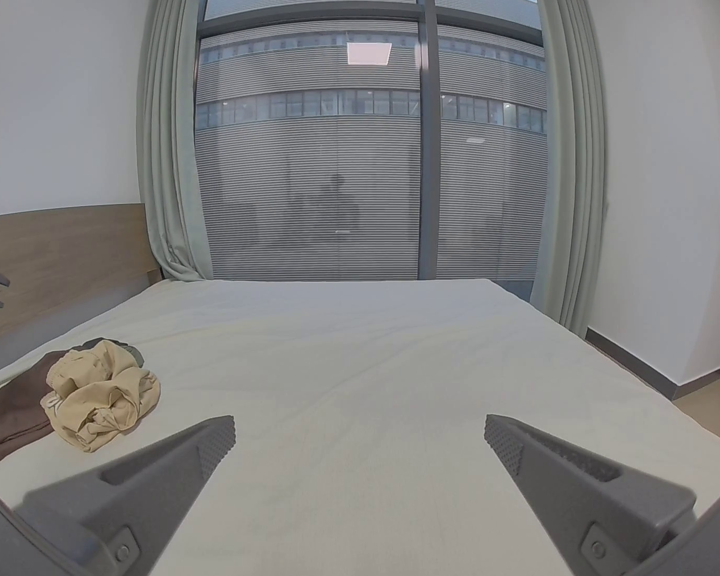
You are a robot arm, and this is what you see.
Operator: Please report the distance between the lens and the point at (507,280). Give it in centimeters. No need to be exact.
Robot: The camera is 155 cm from the point at (507,280).
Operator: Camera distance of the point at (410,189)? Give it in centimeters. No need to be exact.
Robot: Roughly 150 cm.
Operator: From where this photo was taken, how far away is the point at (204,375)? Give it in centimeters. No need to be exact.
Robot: Roughly 60 cm from the viewpoint.
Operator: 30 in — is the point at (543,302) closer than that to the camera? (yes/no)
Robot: no
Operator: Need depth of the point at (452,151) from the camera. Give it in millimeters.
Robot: The depth is 1356 mm.
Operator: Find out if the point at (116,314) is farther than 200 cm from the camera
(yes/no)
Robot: no
